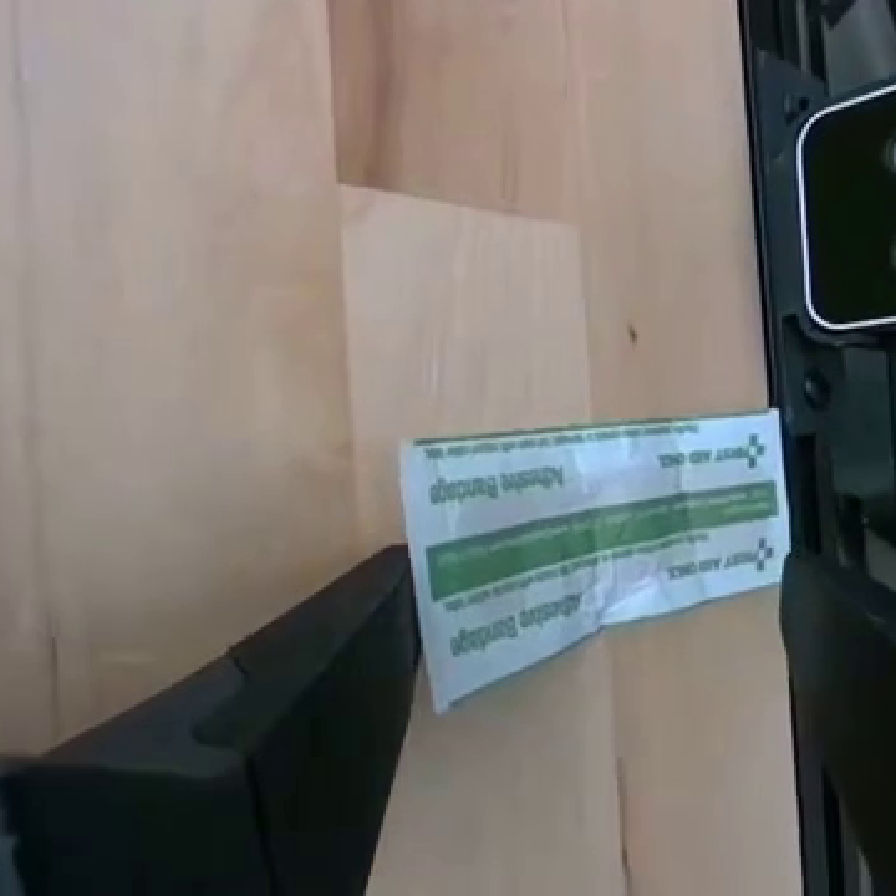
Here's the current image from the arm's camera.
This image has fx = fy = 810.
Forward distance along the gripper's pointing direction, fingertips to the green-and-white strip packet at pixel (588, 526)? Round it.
around 2 centimeters

